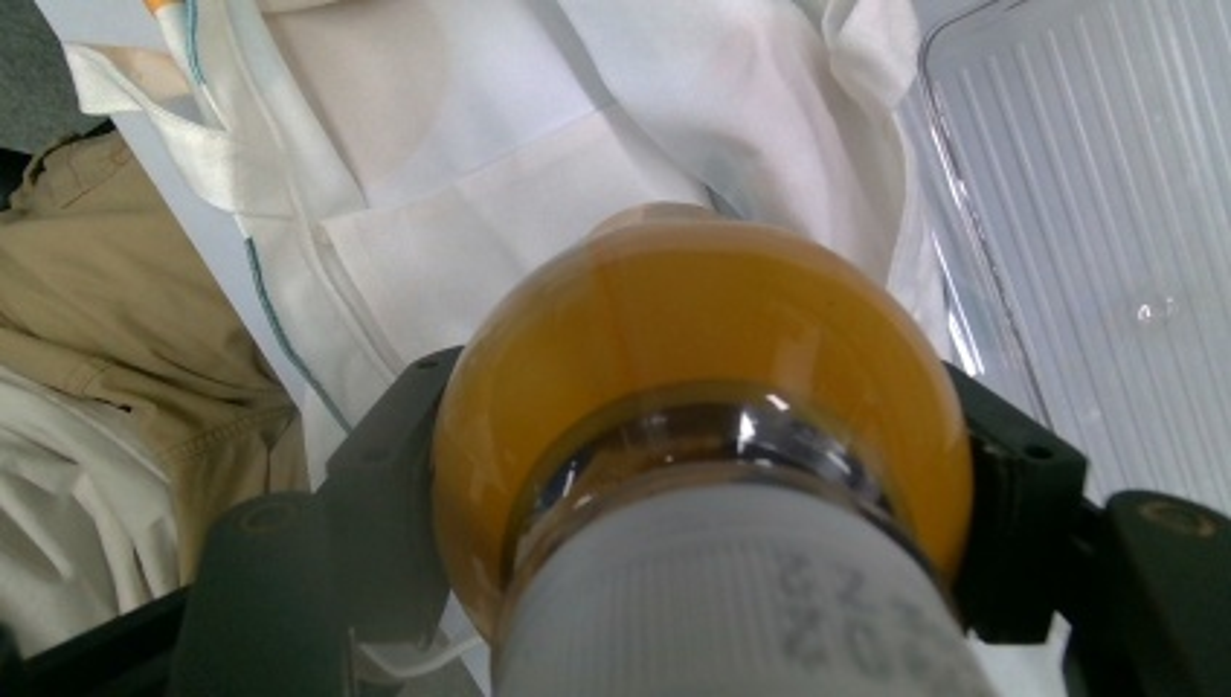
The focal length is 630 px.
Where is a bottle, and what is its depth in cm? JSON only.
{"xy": [704, 489], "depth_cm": 5.8}
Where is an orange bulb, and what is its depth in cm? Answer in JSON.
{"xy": [689, 306], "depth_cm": 7.3}
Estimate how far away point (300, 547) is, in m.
0.065
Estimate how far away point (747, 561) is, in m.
0.051
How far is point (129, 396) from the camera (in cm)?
38.4
